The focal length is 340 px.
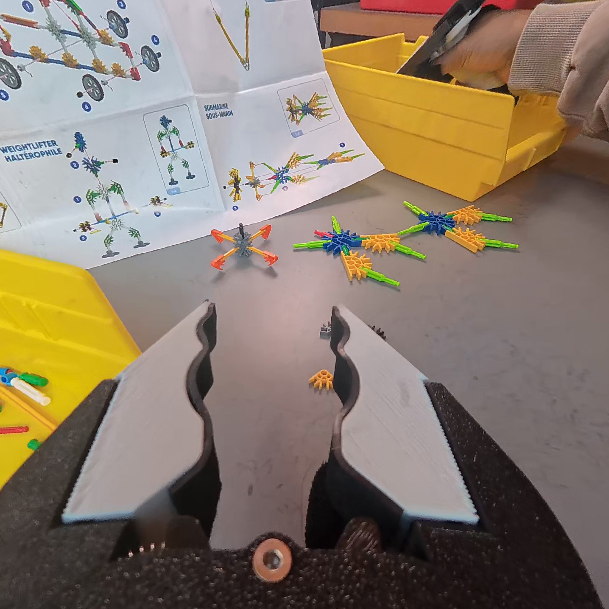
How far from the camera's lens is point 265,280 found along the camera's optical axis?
1.010 ft

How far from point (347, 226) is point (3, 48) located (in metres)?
0.310

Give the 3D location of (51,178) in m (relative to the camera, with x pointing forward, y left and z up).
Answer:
(0.312, 0.234, 0.112)

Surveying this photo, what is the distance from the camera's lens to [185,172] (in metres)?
0.368

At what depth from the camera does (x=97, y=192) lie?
1.107 feet

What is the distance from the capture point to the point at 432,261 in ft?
1.100

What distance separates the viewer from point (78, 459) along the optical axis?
64 millimetres

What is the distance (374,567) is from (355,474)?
2.0 centimetres

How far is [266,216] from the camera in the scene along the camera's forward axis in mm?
389

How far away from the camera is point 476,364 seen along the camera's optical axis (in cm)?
24.5

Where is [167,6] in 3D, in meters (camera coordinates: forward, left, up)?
(0.332, 0.125, 0.262)

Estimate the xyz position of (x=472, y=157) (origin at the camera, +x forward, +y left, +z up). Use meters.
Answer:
(0.391, -0.171, 0.146)

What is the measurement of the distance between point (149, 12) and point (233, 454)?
374 mm

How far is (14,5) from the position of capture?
261 mm

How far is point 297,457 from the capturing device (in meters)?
0.188
